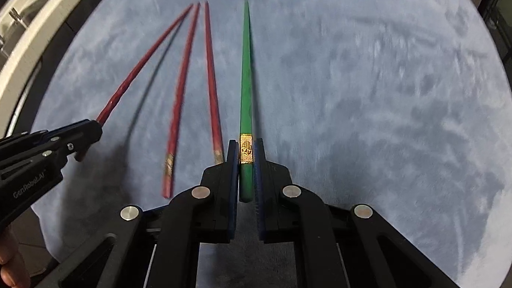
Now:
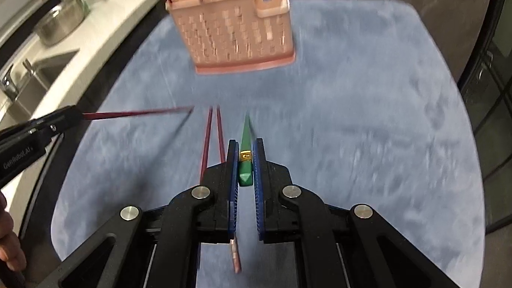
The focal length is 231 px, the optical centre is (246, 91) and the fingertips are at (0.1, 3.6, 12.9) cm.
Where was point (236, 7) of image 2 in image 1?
out of view
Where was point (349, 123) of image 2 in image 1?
[363, 15]
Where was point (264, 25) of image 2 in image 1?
out of view
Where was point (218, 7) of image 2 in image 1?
out of view
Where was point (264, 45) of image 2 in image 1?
out of view
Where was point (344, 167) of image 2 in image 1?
[363, 58]
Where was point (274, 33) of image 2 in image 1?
out of view
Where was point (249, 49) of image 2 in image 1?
out of view
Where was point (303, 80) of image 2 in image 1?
out of view
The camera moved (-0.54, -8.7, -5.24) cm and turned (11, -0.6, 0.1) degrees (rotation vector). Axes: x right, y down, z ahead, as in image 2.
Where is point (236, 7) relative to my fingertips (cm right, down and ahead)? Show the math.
Same point in image 1: out of view, so can't triangulate
Depth by eye ≈ 31.5 cm
Right of the camera ≈ -1.5 cm
Down from the camera ≈ -12.0 cm
From the fingertips = (right, down, depth) − fingertips = (-1.5, -12.0, 31.5) − (0.1, 3.6, 12.9) = (-1.6, -15.6, 18.6) cm
Is that point where the fingertips would close? no
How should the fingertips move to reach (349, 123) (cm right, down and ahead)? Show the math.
Same point in image 1: (363, 15)
Lens distortion: too large to triangulate
Depth by eye ≈ 29.1 cm
Right of the camera ≈ 14.0 cm
Down from the camera ≈ 4.5 cm
From the fingertips = (right, down, depth) − fingertips = (14.0, 4.5, 29.1) − (0.1, 3.6, 12.9) = (13.9, 0.9, 16.2) cm
Is that point where the fingertips would close? no
